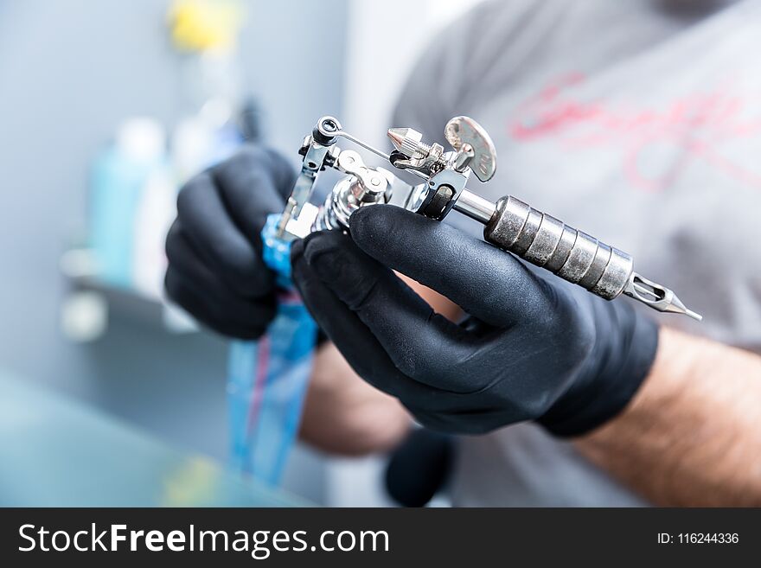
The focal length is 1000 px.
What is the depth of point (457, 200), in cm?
35.4
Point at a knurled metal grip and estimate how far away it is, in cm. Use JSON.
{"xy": [558, 247], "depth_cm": 34.7}
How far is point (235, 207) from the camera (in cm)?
47.9
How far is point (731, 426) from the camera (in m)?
0.491
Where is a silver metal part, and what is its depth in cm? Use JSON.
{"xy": [454, 193], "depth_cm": 35.1}
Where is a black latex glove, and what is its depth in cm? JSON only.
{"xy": [478, 353], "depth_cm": 39.1}
